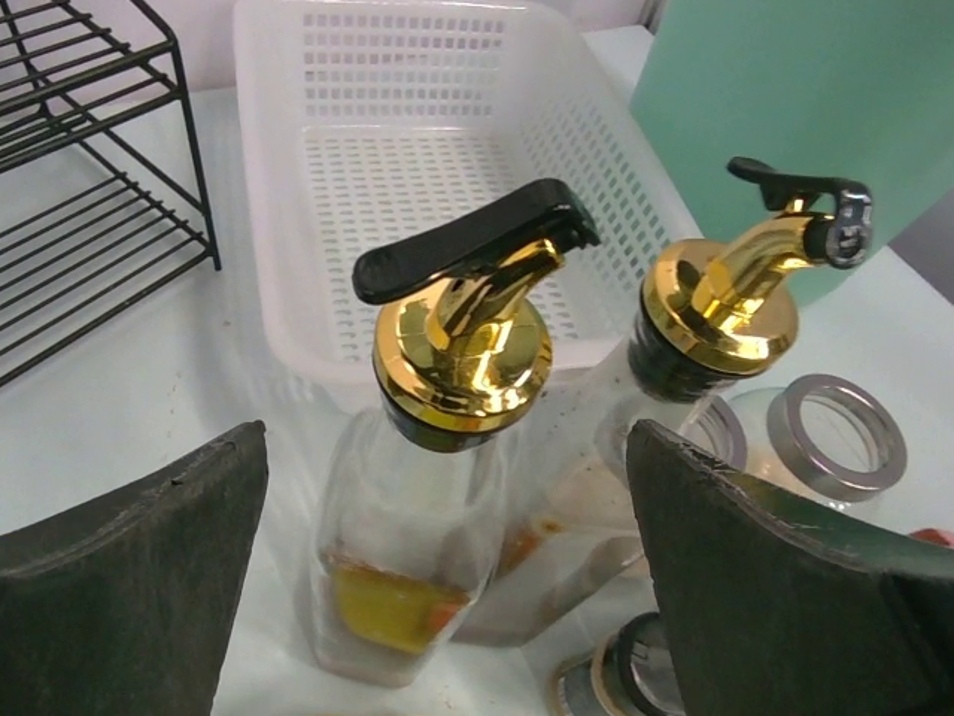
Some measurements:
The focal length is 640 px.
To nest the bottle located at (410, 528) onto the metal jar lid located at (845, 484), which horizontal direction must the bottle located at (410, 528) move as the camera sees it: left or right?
Right
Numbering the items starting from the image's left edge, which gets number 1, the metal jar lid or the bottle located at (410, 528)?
The bottle
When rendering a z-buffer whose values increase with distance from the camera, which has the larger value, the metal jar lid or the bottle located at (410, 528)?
The metal jar lid
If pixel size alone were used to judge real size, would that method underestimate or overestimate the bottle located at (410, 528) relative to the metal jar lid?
Overestimate
